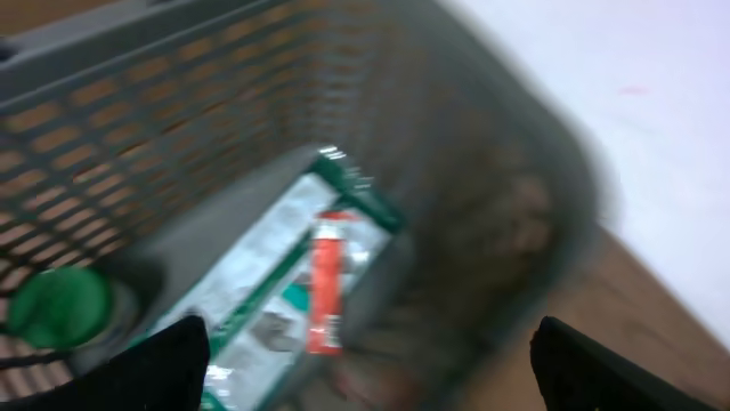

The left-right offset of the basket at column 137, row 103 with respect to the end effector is 16.2 cm left.
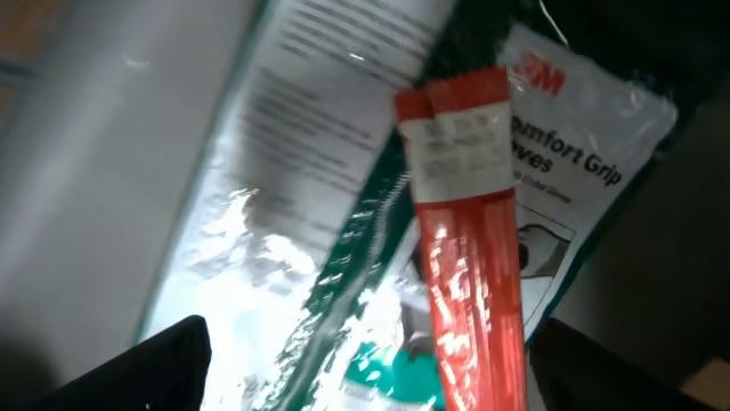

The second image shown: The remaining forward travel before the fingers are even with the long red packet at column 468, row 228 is 2.5 cm.
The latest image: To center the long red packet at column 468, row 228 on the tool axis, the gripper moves 3.1 cm right and 1.8 cm up.
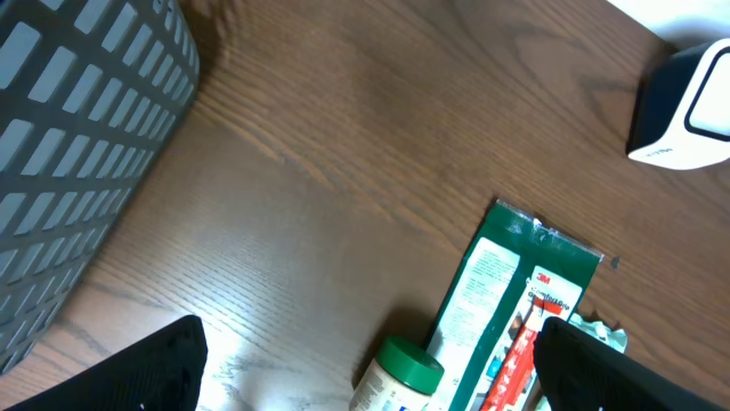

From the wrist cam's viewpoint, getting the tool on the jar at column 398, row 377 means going down.
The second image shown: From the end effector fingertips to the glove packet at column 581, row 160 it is 8.6 cm.
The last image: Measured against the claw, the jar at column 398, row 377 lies right.
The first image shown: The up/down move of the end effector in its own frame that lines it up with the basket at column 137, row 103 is 2.3 cm up.
